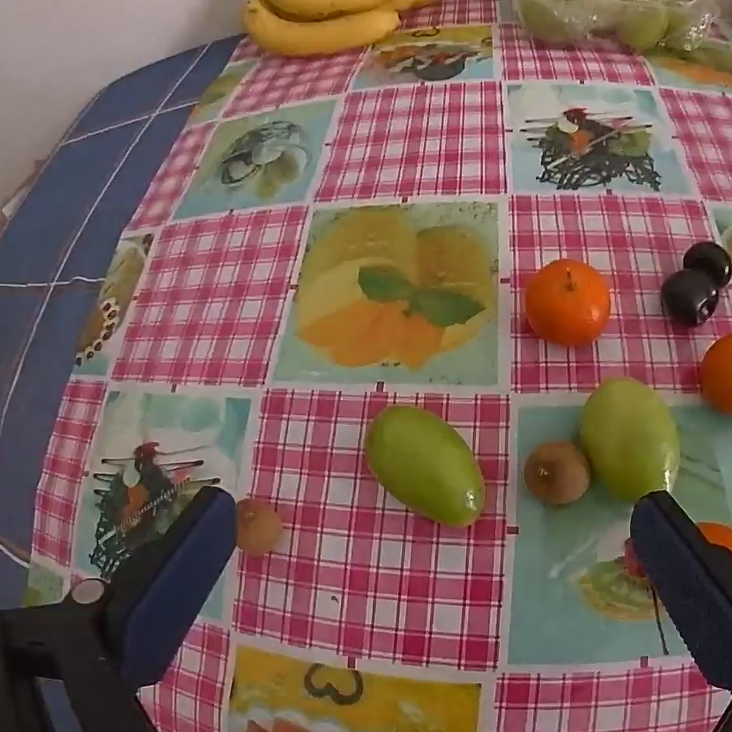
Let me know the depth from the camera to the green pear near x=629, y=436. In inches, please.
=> 6.4
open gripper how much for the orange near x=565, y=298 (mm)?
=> 38
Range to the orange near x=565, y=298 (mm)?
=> 193
